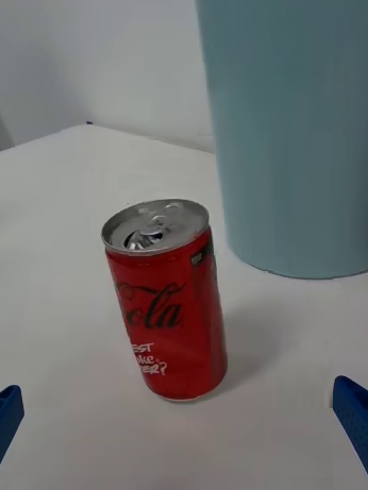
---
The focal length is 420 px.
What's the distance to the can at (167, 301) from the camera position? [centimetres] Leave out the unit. 19.2
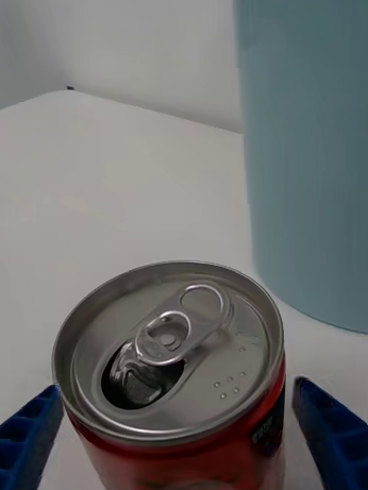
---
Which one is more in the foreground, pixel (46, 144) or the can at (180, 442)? can at (180, 442)
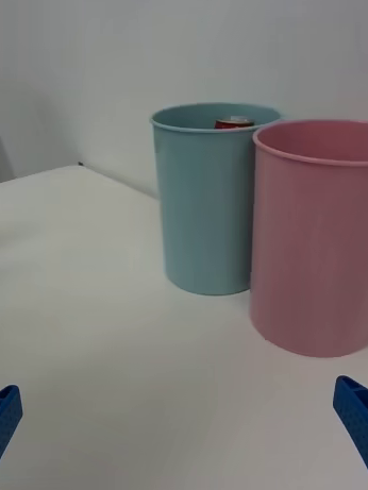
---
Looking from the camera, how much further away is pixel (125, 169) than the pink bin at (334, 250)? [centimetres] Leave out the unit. 55.4
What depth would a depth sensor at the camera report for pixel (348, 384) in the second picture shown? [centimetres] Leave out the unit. 19.0
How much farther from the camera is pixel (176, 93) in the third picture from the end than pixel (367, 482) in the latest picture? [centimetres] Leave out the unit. 28.3
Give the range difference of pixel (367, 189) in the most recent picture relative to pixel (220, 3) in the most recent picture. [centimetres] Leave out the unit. -24.5
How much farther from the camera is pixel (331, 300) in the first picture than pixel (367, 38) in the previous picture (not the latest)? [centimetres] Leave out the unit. 14.8
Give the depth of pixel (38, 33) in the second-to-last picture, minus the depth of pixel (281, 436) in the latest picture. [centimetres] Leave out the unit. 35.9
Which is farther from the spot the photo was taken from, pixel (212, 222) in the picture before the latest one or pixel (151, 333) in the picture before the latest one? pixel (212, 222) in the picture before the latest one
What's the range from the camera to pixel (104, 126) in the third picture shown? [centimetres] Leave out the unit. 95.2
